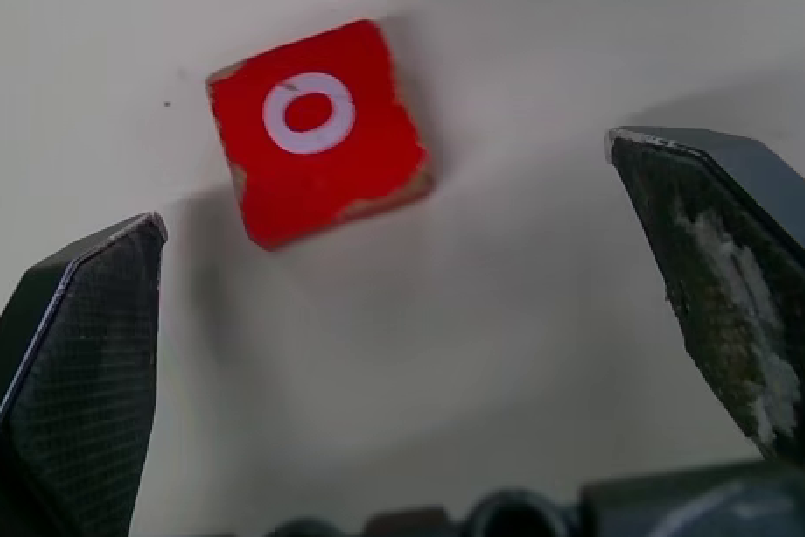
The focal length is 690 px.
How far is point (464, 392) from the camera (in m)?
0.100
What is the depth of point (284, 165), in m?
0.107
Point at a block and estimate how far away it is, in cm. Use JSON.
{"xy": [317, 128], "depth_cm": 10.8}
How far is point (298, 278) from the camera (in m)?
0.107
